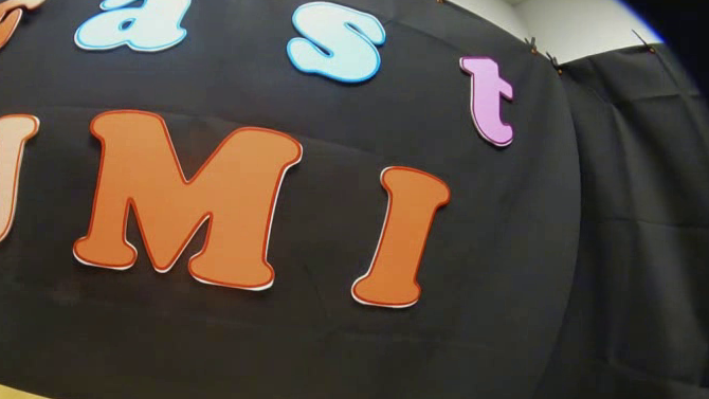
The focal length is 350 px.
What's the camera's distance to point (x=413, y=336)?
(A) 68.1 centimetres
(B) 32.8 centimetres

(A) 68.1 centimetres

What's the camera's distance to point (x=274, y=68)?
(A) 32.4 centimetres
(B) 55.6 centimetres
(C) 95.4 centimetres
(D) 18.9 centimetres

(B) 55.6 centimetres

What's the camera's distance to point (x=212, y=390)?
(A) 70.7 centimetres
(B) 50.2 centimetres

(B) 50.2 centimetres

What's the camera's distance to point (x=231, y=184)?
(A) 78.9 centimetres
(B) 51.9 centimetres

(B) 51.9 centimetres

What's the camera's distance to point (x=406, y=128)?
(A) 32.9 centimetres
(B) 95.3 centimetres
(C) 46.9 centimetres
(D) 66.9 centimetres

(D) 66.9 centimetres

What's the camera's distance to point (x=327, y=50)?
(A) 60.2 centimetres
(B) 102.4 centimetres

(A) 60.2 centimetres

